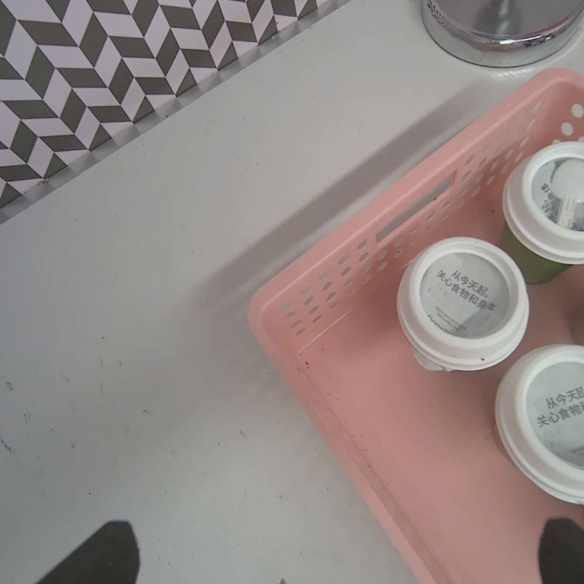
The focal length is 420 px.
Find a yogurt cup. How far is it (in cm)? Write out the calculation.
Pixel: (463, 294)
Endpoints: (463, 237), (463, 370)
Apparent size = 370 - 237 = 133 px
Physical size ≈ 7.1 cm
Depth = focal length · physical size / apparent size = 420 · 7.1 / 133 = 22.4 cm
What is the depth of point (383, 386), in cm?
29.6
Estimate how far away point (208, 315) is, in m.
0.333
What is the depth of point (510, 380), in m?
0.223
